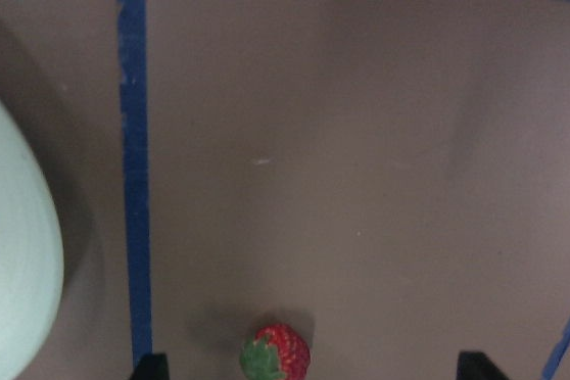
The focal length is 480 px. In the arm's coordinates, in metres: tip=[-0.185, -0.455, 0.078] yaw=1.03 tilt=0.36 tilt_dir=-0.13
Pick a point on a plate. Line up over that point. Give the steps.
Plate: at (1, 242)
Where the gripper would land: (280, 248)
Gap right in the image ≈ -0.113 m
Gap up in the image ≈ 0.022 m
Image right, in the arm's axes = (cos(yaw), sin(yaw)) = (cos(1.03), sin(1.03)) = (0.515, 0.857)
Image up, in the arm's axes = (-sin(yaw), cos(yaw)) = (-0.857, 0.515)
Move = gap right × image right + gap up × image up = -0.113 × (0.515, 0.857) + 0.022 × (-0.857, 0.515) = (-0.077, -0.086) m
Goal = tip + move = (-0.185, -0.455) + (-0.077, -0.086) = (-0.262, -0.541) m
Distance to move = √((-0.077)² + (-0.086)²) = 0.115 m
Lined up already (within 0.02 m)? 0.115 ≥ 0.02, so no
